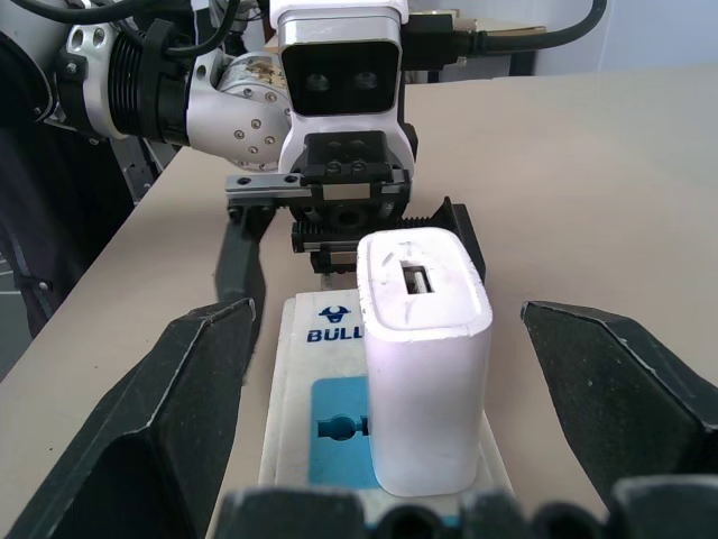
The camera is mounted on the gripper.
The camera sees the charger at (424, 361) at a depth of 9.1 centimeters.
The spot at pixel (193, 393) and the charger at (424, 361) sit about 4.6 centimeters from each other.
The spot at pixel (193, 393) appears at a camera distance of 6.8 centimeters.
